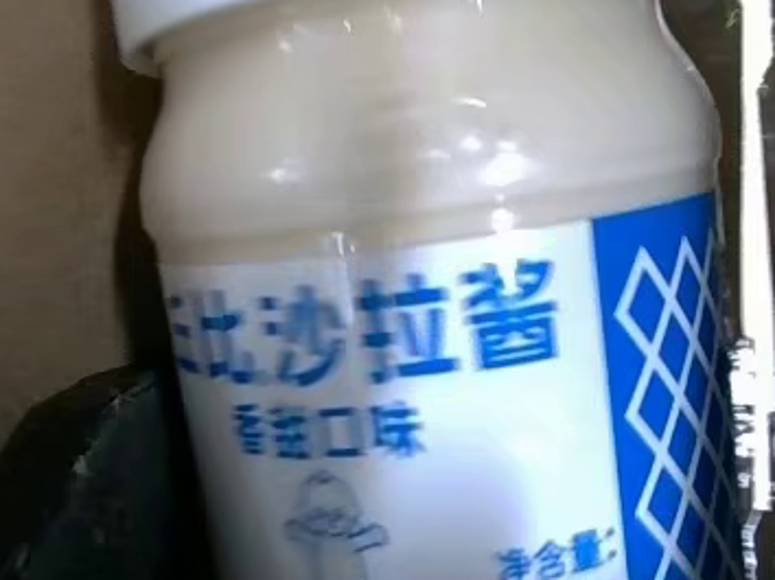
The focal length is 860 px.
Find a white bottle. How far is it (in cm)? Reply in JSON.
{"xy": [432, 165], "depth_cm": 6.6}
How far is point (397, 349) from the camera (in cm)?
6.9
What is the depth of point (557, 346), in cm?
7.0
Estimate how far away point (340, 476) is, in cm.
7.0
